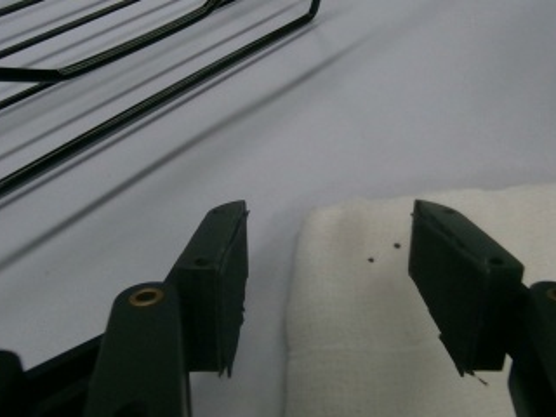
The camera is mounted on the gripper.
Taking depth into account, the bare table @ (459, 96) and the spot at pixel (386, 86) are 1.4 inches apart.
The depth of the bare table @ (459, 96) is 7.0 inches.
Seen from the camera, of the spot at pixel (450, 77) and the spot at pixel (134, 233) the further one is the spot at pixel (450, 77).
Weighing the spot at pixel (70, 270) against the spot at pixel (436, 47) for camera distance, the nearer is the spot at pixel (70, 270).
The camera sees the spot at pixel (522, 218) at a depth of 4.9 inches.
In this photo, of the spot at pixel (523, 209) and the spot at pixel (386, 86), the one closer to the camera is the spot at pixel (523, 209).
